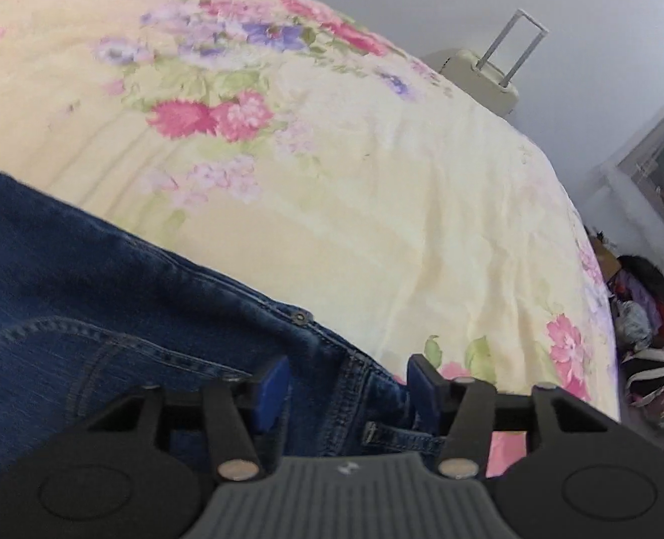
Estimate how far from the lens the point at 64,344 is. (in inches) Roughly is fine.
6 inches
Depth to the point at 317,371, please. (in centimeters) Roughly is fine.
18 centimeters
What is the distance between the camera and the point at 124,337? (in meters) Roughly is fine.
0.16 meters
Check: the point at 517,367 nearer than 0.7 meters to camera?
Yes
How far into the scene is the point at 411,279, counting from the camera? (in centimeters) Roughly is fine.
29 centimeters
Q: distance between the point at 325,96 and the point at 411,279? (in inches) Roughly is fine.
10 inches
